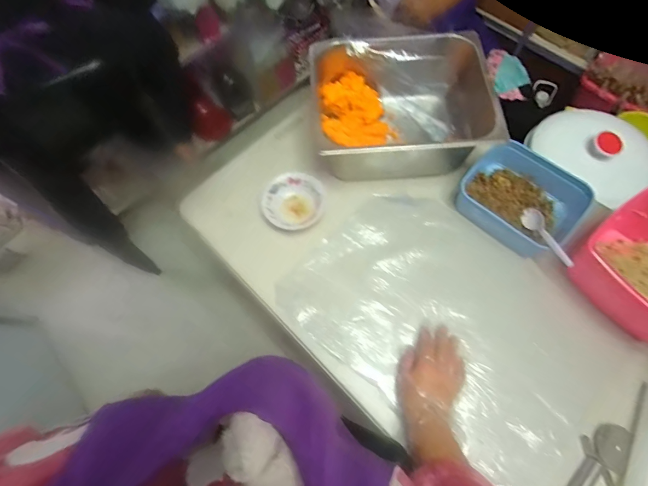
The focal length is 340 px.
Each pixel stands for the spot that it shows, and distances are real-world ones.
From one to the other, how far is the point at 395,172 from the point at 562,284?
1.169ft

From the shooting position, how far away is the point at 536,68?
1181 millimetres

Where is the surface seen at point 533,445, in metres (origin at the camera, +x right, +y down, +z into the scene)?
(0.309, 0.300, 0.502)

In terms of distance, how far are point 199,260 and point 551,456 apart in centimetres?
131.4

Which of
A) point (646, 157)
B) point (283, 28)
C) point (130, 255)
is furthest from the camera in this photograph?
point (283, 28)

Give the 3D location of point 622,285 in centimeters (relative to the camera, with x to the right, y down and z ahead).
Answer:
(45.3, 6.4, 51.5)

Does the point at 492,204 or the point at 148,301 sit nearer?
the point at 492,204

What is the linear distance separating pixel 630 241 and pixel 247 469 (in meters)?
0.731

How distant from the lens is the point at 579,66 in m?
1.087

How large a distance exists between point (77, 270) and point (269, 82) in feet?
3.824

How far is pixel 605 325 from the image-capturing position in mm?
560

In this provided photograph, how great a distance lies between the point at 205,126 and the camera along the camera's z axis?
1.545 m

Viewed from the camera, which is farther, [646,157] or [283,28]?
[283,28]

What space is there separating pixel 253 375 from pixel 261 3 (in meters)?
1.669

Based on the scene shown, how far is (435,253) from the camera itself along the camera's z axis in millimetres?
657

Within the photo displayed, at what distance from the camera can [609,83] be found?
3.083ft

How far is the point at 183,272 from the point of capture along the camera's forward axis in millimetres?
1455

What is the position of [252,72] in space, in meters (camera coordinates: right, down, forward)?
(-0.329, -0.786, 1.565)

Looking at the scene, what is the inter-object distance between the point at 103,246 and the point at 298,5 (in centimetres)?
133.8

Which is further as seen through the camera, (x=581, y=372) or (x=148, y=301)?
(x=148, y=301)

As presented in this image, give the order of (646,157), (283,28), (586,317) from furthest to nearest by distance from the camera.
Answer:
(283,28), (646,157), (586,317)

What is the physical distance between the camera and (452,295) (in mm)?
643

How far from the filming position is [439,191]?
0.678m
